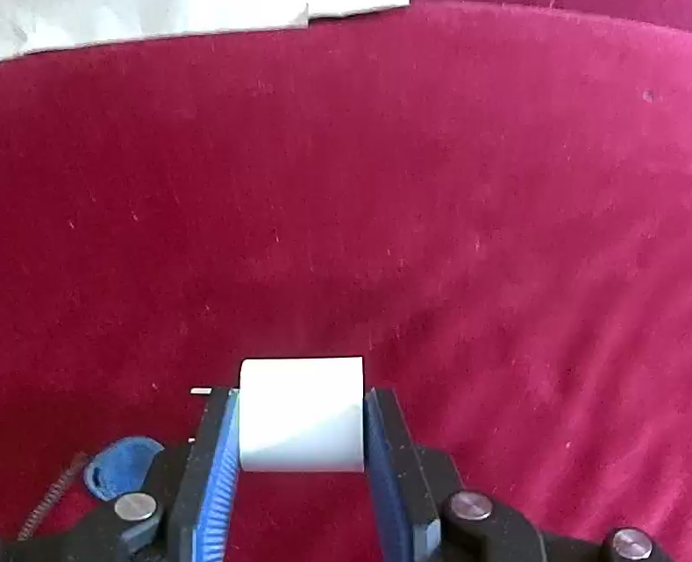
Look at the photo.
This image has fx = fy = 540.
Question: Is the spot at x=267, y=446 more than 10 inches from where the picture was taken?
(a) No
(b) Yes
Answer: a

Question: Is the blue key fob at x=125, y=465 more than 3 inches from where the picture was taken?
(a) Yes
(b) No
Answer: a

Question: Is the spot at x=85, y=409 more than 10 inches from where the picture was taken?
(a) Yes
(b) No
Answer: b

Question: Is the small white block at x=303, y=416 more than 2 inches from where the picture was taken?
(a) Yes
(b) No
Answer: a

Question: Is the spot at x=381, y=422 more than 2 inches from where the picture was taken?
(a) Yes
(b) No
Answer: a

